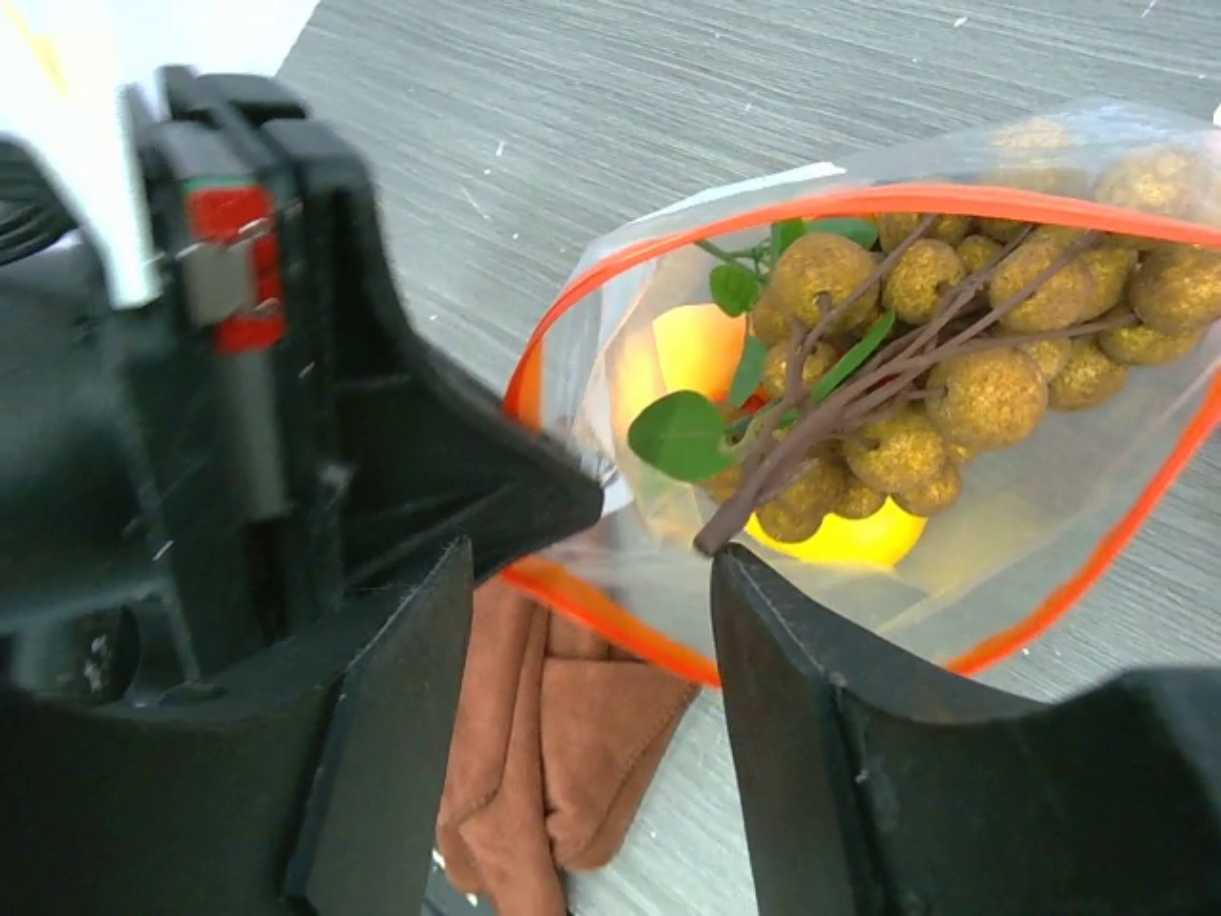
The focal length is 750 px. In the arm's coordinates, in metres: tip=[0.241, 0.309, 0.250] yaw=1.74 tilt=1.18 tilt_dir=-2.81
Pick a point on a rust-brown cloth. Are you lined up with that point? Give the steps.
Rust-brown cloth: at (565, 724)
Going straight down, the gripper lands at: (782, 626)
Gap right in the image ≈ -0.100 m
Gap up in the image ≈ -0.044 m
Image right, in the arm's axes = (cos(yaw), sin(yaw)) = (cos(1.74), sin(1.74)) = (-0.168, 0.986)
Image up, in the arm's axes = (-sin(yaw), cos(yaw)) = (-0.986, -0.168)
Move = gap right × image right + gap up × image up = -0.100 × (-0.168, 0.986) + (-0.044) × (-0.986, -0.168) = (0.060, -0.091) m
Target = tip + move = (0.241, 0.309) + (0.060, -0.091) = (0.301, 0.218) m
Length of the move = √(0.060² + (-0.091)²) = 0.109 m
Lined up (within 0.02 m)? 0.109 ≥ 0.02, so no
